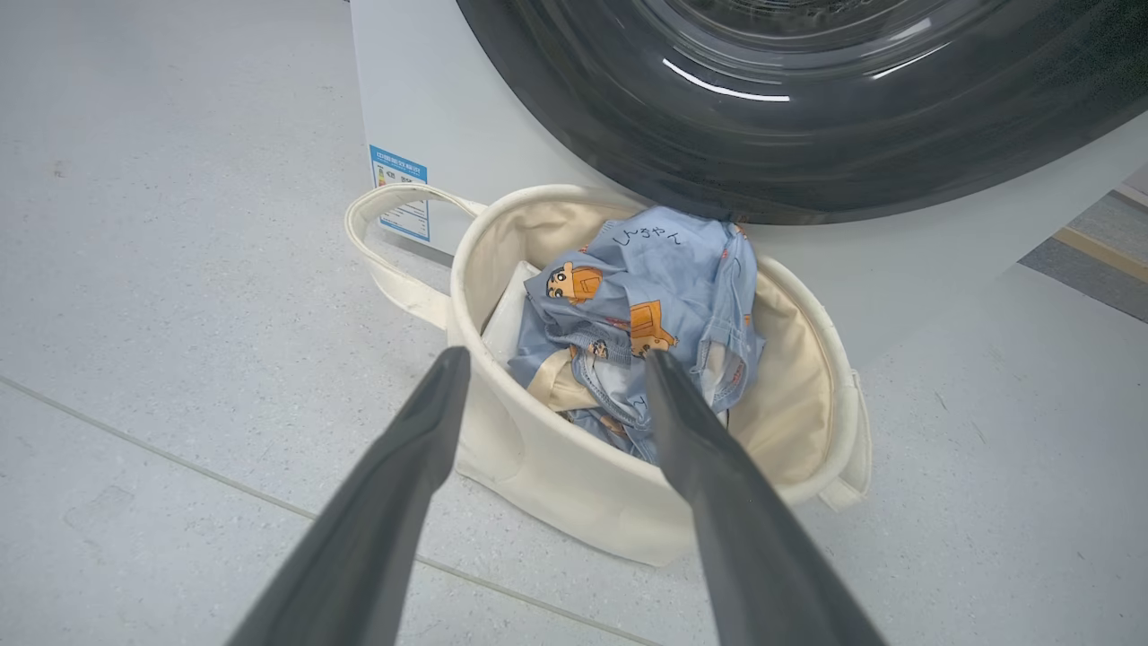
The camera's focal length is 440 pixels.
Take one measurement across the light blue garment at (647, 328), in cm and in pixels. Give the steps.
Real size ≈ 17.7 cm
Opposite edges: (579, 381), (751, 250)
Size in the image = √((751 − 579)² + (381 − 250)²) = 216 px
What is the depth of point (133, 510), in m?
0.363
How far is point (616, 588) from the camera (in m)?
0.411
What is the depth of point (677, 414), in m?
0.078
